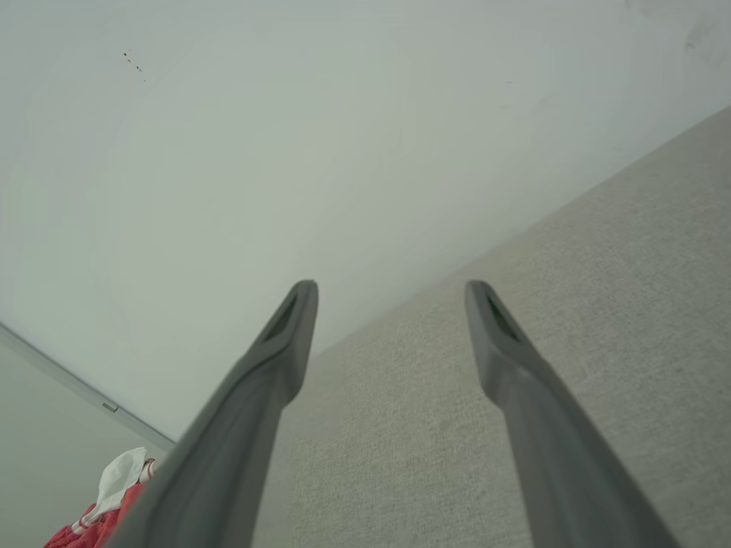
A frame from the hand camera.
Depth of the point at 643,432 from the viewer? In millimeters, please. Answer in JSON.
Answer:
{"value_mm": 186}
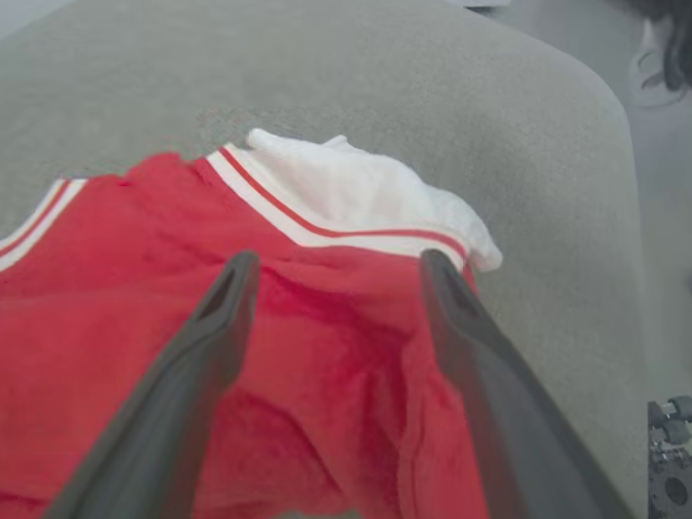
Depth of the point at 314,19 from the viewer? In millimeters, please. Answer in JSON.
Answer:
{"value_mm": 342}
